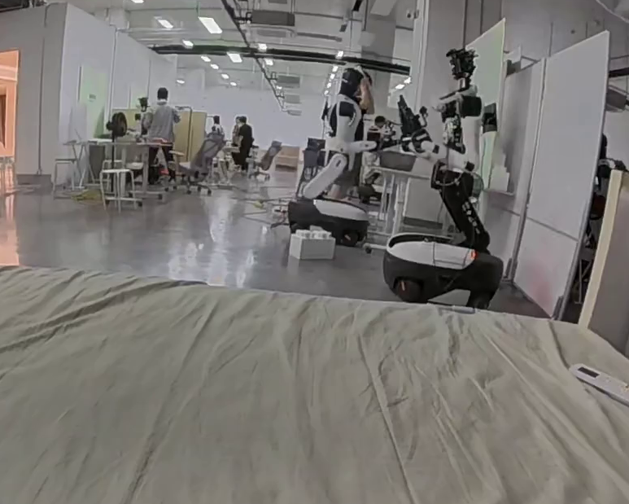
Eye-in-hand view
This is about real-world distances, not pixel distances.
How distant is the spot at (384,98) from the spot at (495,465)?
680 cm.
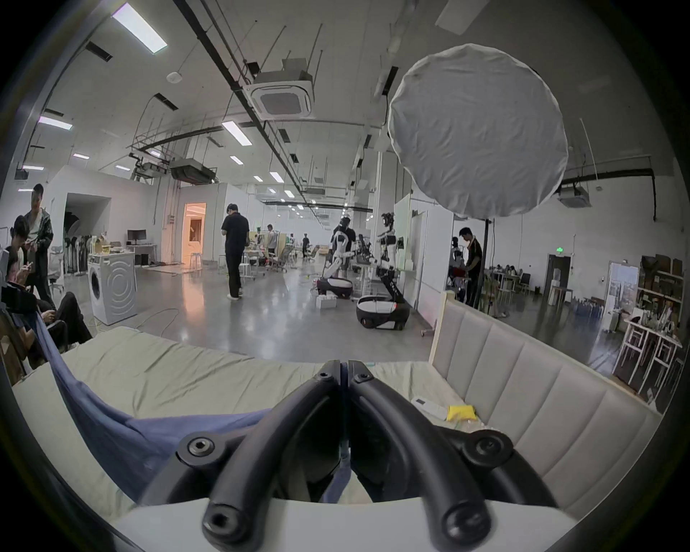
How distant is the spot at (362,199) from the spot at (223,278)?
518 cm.
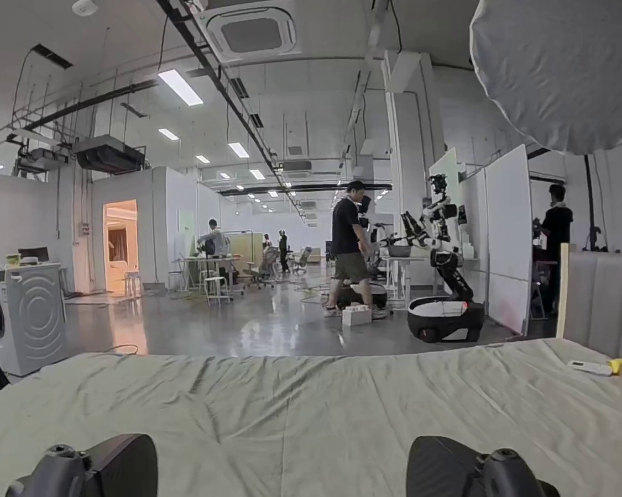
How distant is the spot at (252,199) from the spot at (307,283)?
250 cm.
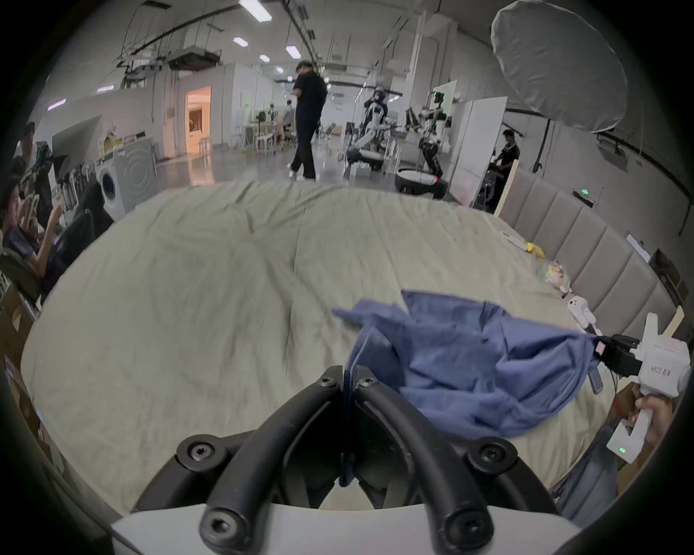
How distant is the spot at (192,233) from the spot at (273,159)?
432 cm.
